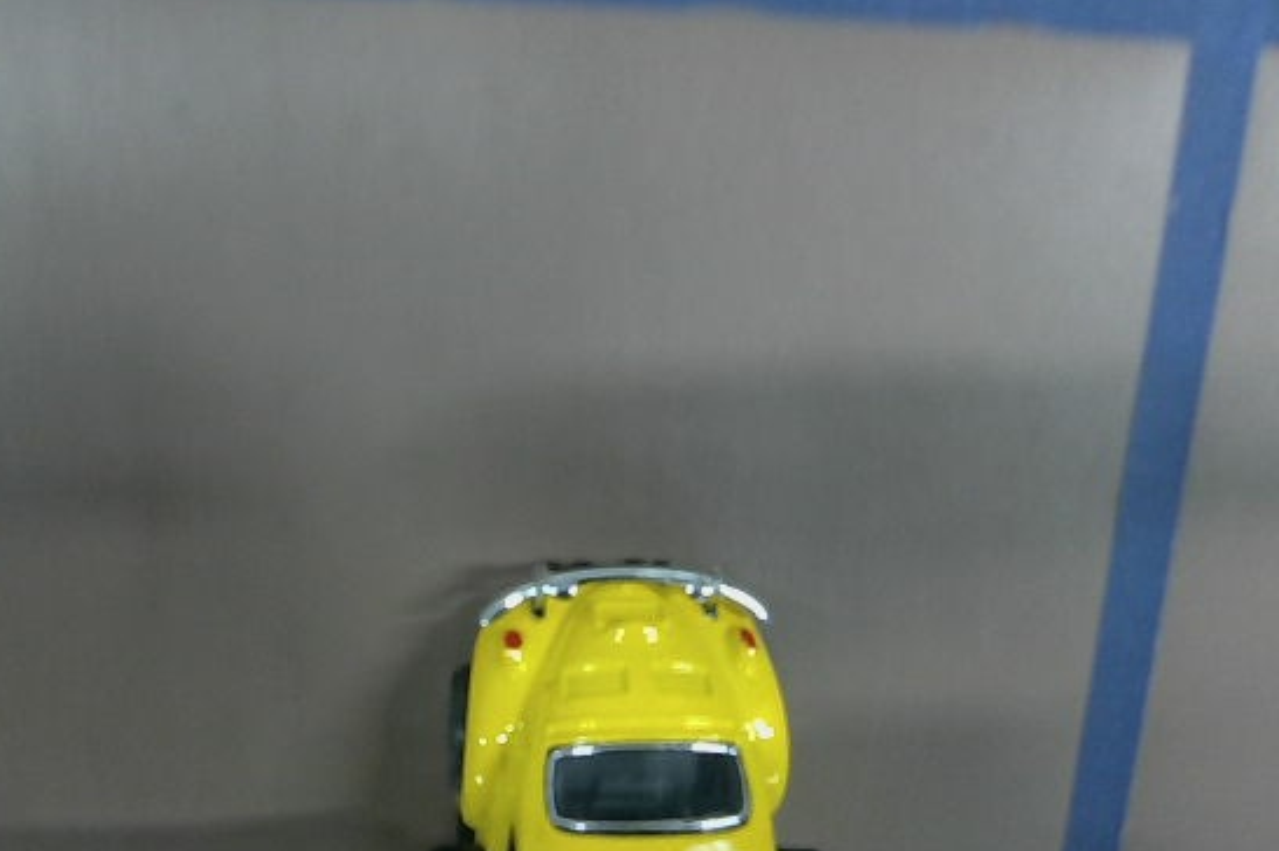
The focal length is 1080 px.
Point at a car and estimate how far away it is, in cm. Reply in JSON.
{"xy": [623, 756], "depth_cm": 14.4}
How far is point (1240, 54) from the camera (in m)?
0.158
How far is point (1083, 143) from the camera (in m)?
0.159
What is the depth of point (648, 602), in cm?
15.6
